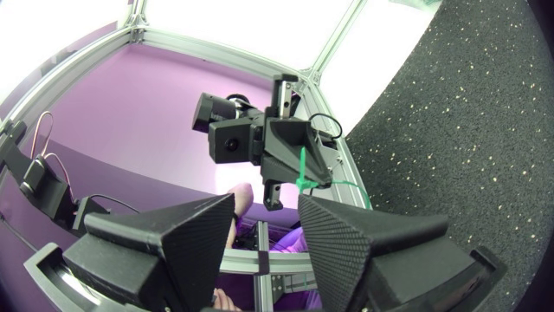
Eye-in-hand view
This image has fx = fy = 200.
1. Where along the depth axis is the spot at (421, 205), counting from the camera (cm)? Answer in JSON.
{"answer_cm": 24.7}
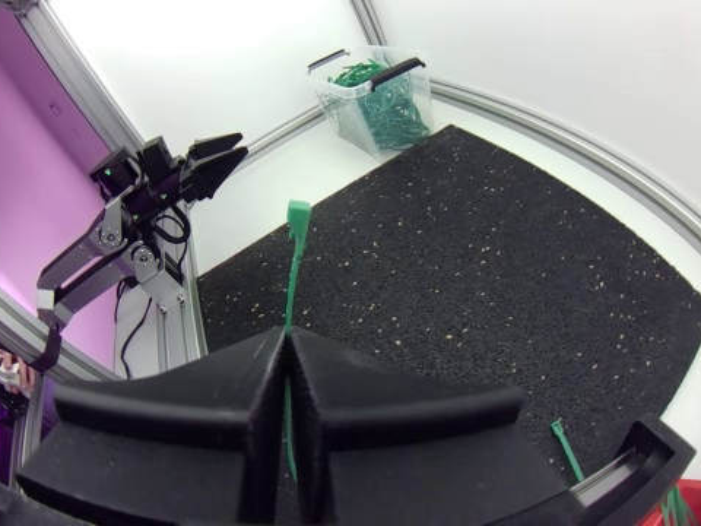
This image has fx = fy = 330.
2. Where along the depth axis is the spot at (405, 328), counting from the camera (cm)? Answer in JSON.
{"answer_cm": 38.3}
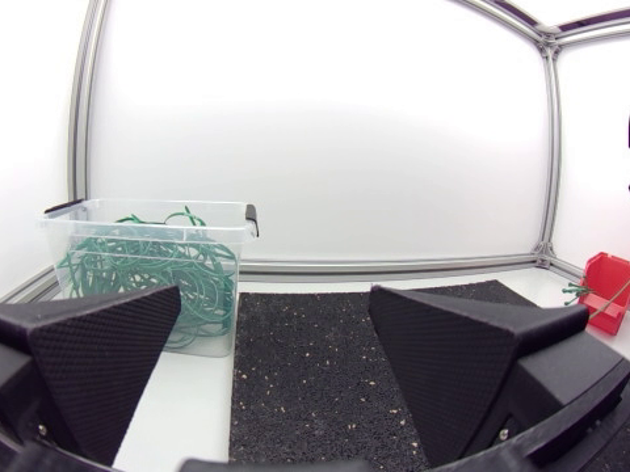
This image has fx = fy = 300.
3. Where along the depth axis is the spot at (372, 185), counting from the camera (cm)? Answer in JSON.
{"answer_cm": 65.4}
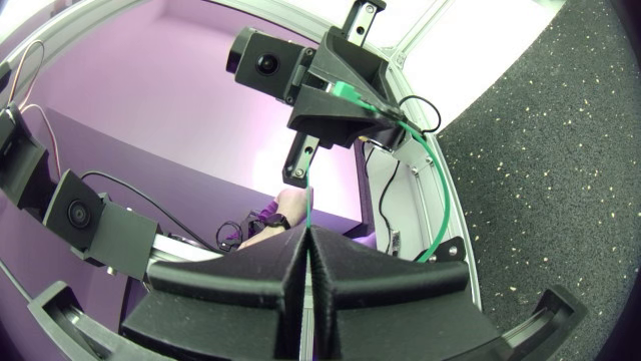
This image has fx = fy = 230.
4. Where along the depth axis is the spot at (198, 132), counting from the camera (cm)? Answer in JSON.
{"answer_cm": 133.1}
